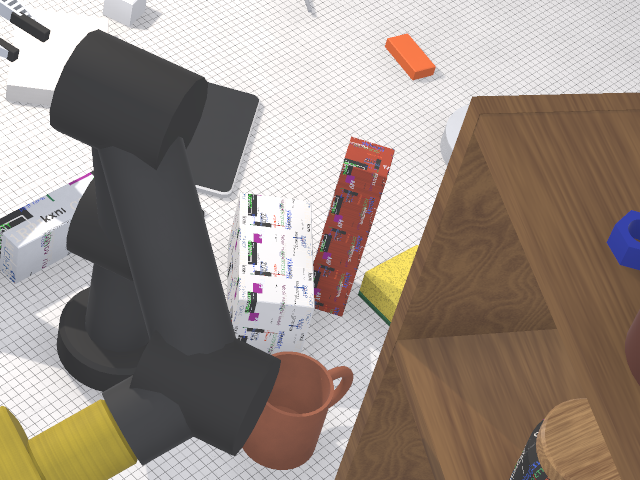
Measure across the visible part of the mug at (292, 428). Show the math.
Real span ≈ 10.0 cm
Edge pixels: (279, 469), (315, 359)
Span in pixels = √((315 − 279)² + (469 − 359)²) = 116 px
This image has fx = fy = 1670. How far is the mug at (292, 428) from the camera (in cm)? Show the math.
Depth = focal length × real span / span in pixels = 1670 × 10.0 / 116 = 144.0 cm
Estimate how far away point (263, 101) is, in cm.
177.2
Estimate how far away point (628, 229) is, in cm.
102.0
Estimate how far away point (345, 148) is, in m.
1.748
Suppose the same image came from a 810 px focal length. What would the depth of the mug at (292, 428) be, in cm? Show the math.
Depth = focal length × real span / span in pixels = 810 × 10.0 / 116 = 69.8 cm
